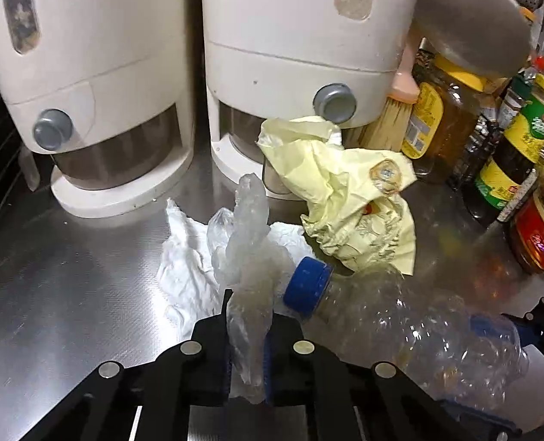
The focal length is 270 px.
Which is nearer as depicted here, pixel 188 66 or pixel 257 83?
pixel 257 83

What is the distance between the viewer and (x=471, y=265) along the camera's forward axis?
194mm

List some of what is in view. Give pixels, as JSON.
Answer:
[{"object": "clear bag", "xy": [247, 263]}]

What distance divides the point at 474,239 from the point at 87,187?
0.370m

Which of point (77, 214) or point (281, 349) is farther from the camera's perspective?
point (77, 214)

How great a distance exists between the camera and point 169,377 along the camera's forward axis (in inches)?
2.30

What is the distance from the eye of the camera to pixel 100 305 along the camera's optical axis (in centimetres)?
14.0

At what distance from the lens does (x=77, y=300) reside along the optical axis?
0.138m

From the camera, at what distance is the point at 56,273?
0.147 meters

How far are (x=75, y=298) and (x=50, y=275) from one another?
0.036 meters

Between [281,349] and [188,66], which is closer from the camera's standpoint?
[281,349]

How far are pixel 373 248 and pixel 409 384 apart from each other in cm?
10.2

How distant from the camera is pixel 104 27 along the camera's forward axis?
3.50 inches

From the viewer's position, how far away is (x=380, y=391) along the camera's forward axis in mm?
54

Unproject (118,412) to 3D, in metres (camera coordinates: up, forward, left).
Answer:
(-0.051, 0.047, 0.040)

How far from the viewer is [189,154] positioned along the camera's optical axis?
0.227 metres

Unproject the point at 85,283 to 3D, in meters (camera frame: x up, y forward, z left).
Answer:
(-0.043, 0.147, 0.130)

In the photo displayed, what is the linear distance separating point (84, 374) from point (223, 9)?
23.6 centimetres
